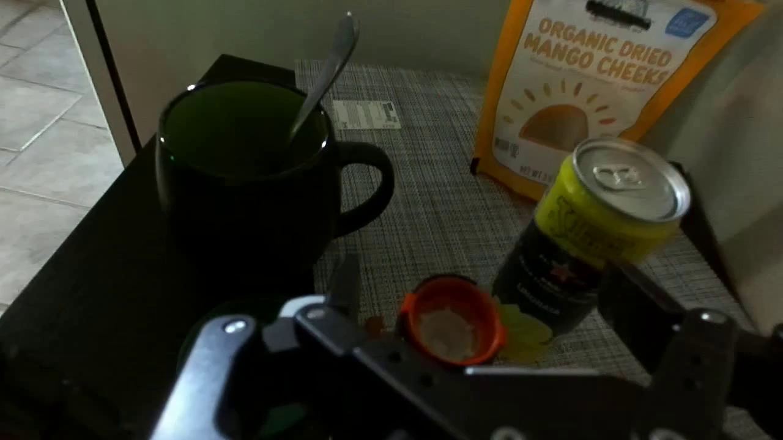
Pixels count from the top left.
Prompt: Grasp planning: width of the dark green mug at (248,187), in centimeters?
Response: Around 13.7 centimeters

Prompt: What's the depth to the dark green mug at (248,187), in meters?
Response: Around 0.215 meters

